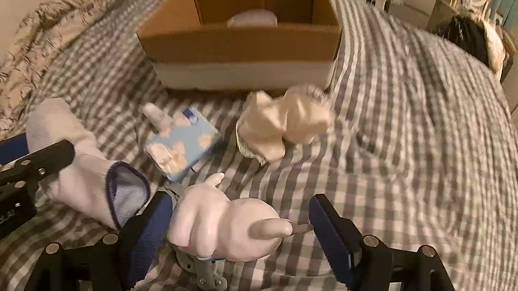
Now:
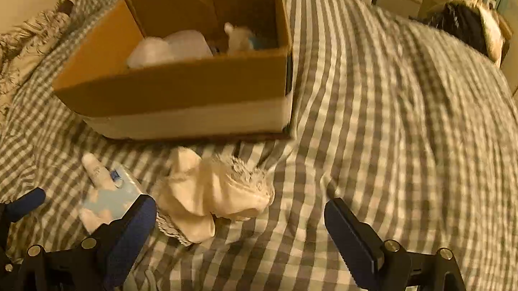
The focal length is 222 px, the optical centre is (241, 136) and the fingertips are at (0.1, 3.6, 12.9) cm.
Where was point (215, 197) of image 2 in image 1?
[299, 112]
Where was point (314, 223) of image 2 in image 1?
[351, 155]
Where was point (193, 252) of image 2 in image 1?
[264, 171]
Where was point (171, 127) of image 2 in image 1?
[238, 79]
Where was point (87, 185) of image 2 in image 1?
[146, 132]
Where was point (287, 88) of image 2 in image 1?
[335, 55]
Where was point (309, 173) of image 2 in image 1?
[344, 123]
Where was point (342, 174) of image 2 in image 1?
[366, 127]
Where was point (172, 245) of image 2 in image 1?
[242, 171]
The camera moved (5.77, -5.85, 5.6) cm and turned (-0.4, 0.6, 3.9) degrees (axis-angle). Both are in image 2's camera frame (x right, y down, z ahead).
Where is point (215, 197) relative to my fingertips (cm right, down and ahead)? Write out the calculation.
Same point in image 1: (299, 112)
Lens distortion: small
Without the rotation = (299, 112) rotated by (0.4, -0.6, -3.9) degrees = (295, 107)
Parallax in y = 107 − 197 = -90 px
Pixels from centre = 107 − 136 = -29 px
Depth = (focal length × move down − pixels from centre × move ahead) / parallax = (222 × (-5.85) − (-29) × 5.6) / (-90) = (-1298.7 − (-162.4)) / (-90) = -1136.3 / (-90) = 12.6 cm
Right of the camera = (x − centre x) × depth / focal length = (215 − 241) × 12.6 / 222 = -1.5 cm
Down from the camera = (y − centre y) × depth / focal length = (197 − 136) × 12.6 / 222 = 3.5 cm
Offset = (right, down, depth) − fingertips = (-1.5, 3.5, 12.6) − (0.1, 3.6, 12.9) = (-1.6, -0.1, -0.3) cm
Between the fingers? yes
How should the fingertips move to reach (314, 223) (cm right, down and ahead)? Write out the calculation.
Same point in image 1: (351, 155)
Lens distortion: too large to triangulate
Estimated depth ≈ 16.1 cm
Right of the camera ≈ 5.9 cm
Down from the camera ≈ 7.0 cm
Offset = (right, down, depth) − fingertips = (5.9, 7.0, 16.1) − (0.1, 3.6, 12.9) = (5.8, 3.4, 3.2) cm
Between the fingers? no
